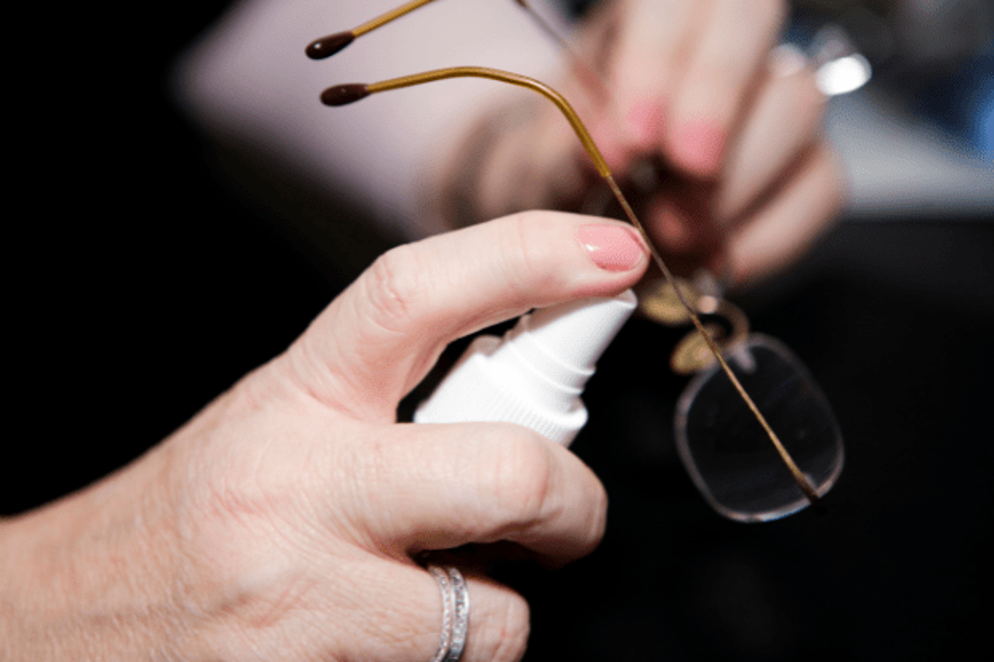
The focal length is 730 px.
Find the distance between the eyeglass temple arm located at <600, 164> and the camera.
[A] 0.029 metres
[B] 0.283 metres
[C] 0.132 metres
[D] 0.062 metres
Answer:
C
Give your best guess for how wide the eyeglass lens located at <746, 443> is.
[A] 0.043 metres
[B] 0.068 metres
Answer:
A
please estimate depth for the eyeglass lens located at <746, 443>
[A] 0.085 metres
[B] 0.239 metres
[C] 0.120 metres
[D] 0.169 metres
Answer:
D
